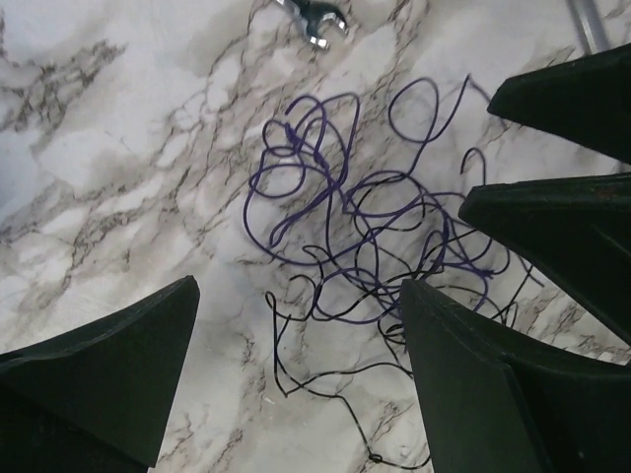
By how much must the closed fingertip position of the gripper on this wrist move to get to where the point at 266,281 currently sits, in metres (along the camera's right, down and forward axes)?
(-0.023, 0.004, 0.074)

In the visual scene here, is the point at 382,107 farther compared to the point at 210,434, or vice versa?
the point at 382,107

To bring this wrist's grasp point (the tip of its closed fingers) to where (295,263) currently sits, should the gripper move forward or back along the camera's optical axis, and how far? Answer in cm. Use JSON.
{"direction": "forward", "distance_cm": 7.9}

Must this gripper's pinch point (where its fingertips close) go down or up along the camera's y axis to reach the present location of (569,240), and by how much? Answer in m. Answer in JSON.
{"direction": "up", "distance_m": 0.019}

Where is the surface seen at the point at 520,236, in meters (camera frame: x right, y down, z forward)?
(0.067, -0.002, 0.128)

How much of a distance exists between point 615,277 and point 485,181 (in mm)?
149

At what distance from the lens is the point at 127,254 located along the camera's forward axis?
20.6cm

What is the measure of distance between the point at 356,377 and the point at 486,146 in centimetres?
17.6

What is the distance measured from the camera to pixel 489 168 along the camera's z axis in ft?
0.86

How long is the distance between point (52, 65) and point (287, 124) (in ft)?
0.41

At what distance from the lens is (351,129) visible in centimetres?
23.9

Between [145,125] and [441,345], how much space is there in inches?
7.44

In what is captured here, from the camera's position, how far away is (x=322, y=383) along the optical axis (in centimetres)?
23.0

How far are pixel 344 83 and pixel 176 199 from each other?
123 mm

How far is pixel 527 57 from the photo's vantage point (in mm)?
273

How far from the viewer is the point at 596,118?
15.8 cm

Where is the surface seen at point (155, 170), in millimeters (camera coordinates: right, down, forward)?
(-89, -38, 211)

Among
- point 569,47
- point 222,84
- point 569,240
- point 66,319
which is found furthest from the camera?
point 569,47

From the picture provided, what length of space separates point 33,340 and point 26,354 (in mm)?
149

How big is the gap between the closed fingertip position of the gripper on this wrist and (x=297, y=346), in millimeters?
89

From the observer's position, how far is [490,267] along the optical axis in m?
0.26

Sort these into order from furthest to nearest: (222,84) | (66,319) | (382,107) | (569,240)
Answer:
(382,107), (222,84), (66,319), (569,240)

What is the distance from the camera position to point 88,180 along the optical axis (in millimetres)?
202

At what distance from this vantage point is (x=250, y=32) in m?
0.23

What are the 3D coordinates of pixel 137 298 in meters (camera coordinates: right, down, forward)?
(-0.097, 0.031, 0.207)

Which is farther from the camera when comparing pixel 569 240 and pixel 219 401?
pixel 219 401

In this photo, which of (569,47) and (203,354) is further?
(569,47)
